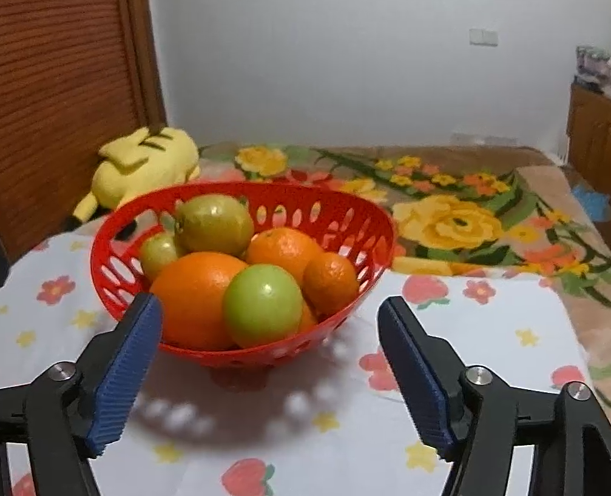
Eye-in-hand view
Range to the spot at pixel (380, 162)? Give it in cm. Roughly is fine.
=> 131 centimetres.
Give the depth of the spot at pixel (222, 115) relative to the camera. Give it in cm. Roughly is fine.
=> 220 centimetres.
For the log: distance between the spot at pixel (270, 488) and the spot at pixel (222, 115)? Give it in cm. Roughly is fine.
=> 228 centimetres.
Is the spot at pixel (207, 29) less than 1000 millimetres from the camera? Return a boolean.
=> False
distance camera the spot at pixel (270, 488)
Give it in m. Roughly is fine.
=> 0.21 metres.
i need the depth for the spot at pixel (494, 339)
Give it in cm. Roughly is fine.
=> 31 centimetres.
